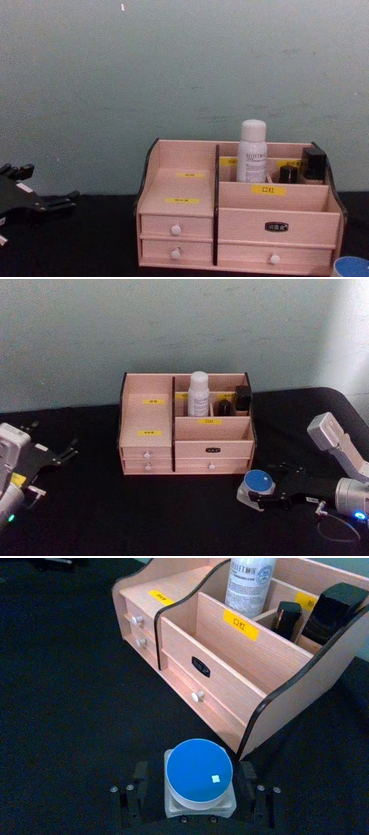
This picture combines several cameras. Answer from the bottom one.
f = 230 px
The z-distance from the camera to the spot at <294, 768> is 9 in.
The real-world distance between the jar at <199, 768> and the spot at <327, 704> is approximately 8 in.
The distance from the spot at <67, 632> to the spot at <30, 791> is 11 in.
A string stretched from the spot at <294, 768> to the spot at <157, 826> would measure 8 in.
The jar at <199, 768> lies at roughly 7 in from the camera.
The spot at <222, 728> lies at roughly 10 in from the camera.
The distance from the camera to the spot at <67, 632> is 16 in.
